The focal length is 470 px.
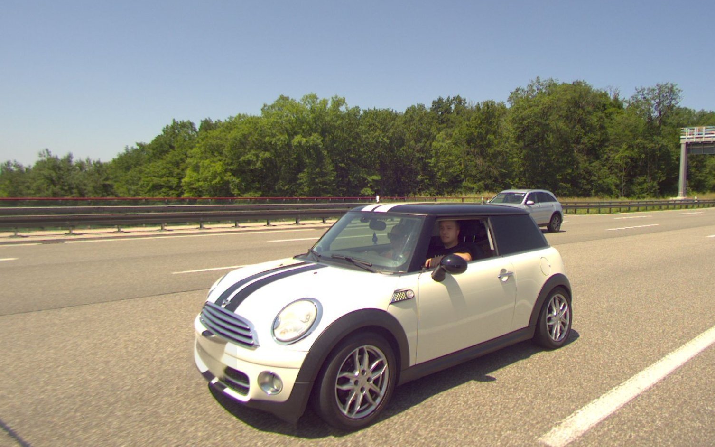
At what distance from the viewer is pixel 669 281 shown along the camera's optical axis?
26.0 feet

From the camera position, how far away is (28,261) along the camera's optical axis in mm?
10465

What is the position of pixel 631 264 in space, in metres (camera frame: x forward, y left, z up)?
(9.77, -5.76, -0.83)

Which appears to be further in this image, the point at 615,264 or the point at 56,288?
the point at 615,264

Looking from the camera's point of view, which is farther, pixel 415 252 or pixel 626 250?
pixel 626 250

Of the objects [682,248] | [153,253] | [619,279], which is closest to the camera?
[619,279]

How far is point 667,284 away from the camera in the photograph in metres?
7.71

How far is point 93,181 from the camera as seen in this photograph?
2111 inches

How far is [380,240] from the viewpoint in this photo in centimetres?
461

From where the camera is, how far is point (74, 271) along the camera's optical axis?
361 inches

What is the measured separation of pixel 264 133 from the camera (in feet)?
211

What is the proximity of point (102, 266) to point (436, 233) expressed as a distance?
292 inches

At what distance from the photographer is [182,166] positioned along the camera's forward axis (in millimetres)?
80503

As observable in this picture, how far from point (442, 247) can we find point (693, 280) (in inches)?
224

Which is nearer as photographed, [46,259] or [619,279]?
[619,279]

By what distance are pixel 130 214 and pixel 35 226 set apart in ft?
10.2

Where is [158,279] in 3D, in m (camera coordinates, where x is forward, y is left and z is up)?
(8.22, 3.37, -0.91)

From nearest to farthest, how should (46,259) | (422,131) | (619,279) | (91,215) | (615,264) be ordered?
(619,279) < (615,264) < (46,259) < (91,215) < (422,131)

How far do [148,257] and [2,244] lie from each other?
528cm

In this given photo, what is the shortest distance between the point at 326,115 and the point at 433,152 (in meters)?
19.5

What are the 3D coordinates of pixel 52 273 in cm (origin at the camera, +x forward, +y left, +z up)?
(885, 554, -86)

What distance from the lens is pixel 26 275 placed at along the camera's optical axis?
8.67 m

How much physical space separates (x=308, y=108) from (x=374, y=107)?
10070 mm
